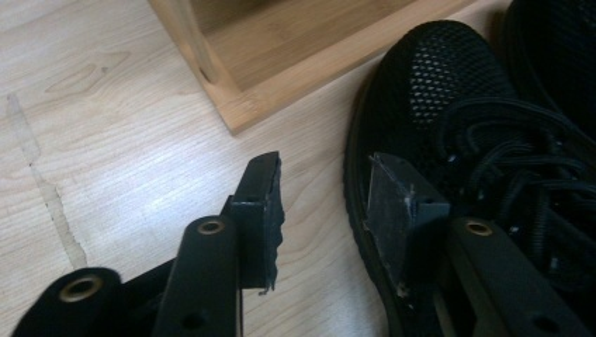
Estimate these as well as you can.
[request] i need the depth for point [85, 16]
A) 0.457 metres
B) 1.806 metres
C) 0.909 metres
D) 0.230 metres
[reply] D)
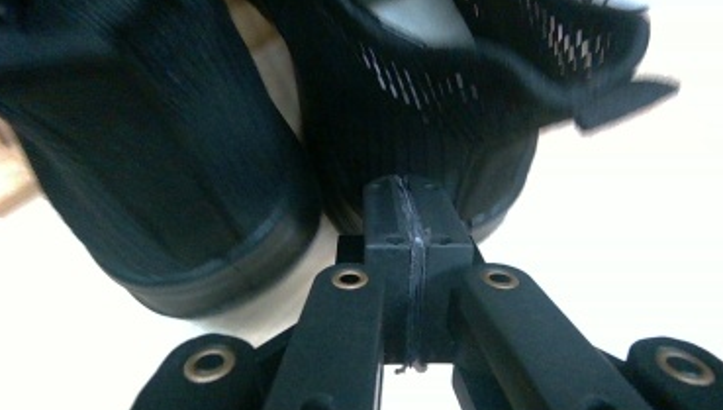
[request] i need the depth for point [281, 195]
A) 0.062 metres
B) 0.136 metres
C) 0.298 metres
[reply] B)
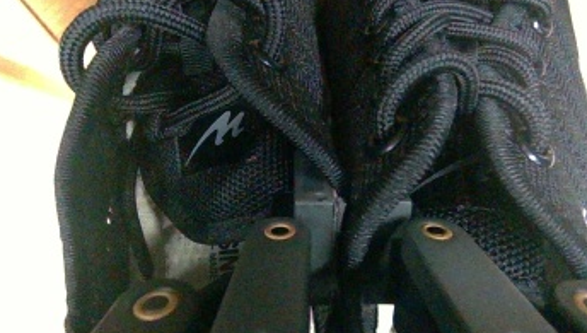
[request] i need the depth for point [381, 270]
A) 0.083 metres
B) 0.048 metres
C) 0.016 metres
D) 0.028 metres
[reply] A)
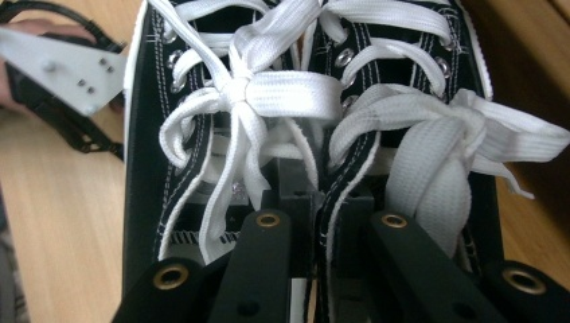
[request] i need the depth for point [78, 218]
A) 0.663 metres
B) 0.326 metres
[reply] B)
